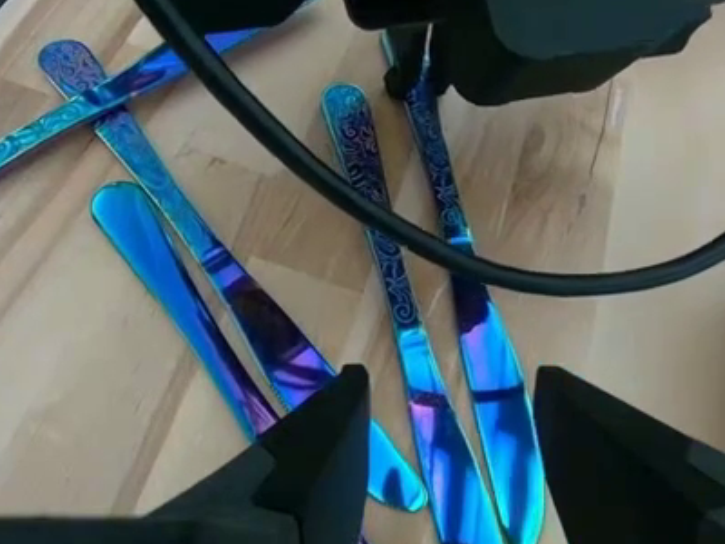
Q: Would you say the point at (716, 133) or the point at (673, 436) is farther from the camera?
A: The point at (716, 133).
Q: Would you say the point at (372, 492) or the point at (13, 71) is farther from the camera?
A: The point at (13, 71).
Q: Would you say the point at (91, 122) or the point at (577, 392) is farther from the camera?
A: The point at (91, 122).
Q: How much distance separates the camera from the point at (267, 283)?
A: 0.215 meters.
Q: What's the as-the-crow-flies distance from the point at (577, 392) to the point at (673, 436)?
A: 0.018 meters.
